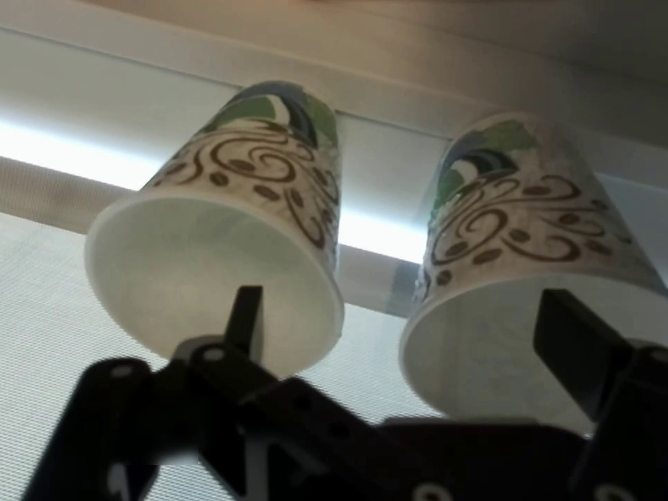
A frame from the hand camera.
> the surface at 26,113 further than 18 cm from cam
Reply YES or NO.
YES
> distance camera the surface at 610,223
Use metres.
0.167 m
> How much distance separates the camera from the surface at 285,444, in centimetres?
8.5 cm
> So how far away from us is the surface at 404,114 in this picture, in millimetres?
249 mm
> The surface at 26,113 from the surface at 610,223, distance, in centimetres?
29.1 cm
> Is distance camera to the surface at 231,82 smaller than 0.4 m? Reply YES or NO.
YES
